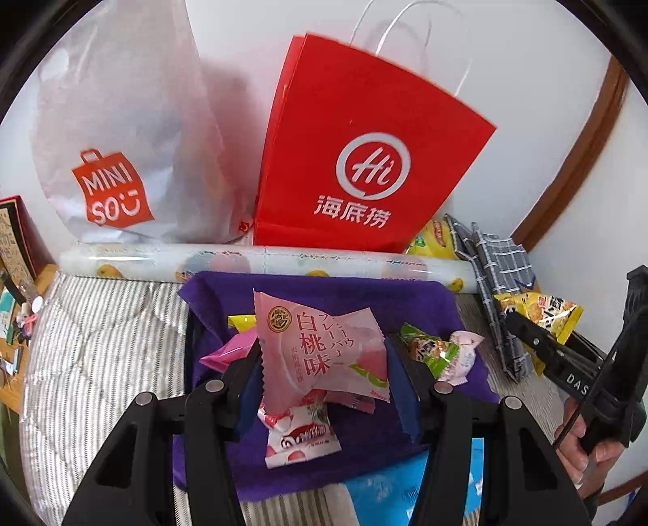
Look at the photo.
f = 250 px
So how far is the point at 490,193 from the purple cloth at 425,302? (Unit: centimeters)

about 33.5 cm

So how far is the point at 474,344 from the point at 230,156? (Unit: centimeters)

about 39.2 cm

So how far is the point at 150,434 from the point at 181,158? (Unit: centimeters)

about 21.3 cm

